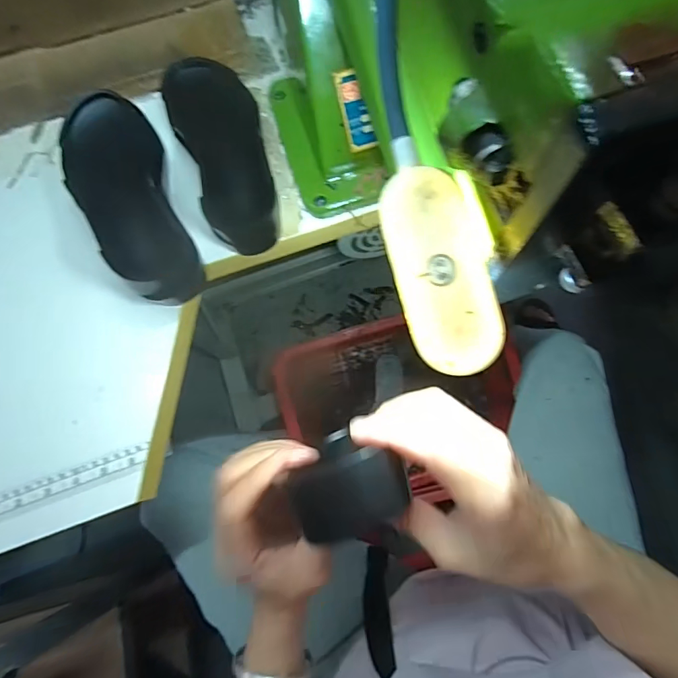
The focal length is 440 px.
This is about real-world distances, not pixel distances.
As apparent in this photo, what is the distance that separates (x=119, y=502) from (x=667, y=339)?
40.70 inches

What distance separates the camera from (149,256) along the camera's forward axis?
1.398 ft

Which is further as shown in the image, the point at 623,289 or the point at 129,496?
the point at 623,289

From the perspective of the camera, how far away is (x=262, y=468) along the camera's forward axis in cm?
27.3

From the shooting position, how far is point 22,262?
491 millimetres

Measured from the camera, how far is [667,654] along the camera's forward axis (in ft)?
0.955

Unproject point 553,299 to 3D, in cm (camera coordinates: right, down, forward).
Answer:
(56.3, -10.7, 109.6)

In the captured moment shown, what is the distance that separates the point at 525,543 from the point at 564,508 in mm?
61

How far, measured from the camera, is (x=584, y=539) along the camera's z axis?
0.259 m

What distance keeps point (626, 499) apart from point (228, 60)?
2.383ft

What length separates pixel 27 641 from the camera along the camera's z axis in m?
0.547

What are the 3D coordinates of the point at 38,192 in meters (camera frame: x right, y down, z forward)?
(-0.329, -0.167, 0.508)

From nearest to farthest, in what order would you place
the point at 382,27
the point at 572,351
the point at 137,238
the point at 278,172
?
the point at 382,27 < the point at 137,238 < the point at 278,172 < the point at 572,351

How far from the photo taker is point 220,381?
1.087 metres

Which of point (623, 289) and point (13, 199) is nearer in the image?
point (13, 199)

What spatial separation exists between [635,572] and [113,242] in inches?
18.95

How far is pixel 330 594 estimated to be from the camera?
1.652 feet

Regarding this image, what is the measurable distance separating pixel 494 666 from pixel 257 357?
0.833 m

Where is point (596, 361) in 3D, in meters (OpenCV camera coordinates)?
(0.374, 0.030, 0.608)

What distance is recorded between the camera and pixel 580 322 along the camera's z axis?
1.056 meters

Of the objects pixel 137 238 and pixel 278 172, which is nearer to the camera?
pixel 137 238

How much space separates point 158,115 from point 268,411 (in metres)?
0.750

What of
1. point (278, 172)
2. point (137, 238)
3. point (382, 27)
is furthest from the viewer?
point (278, 172)
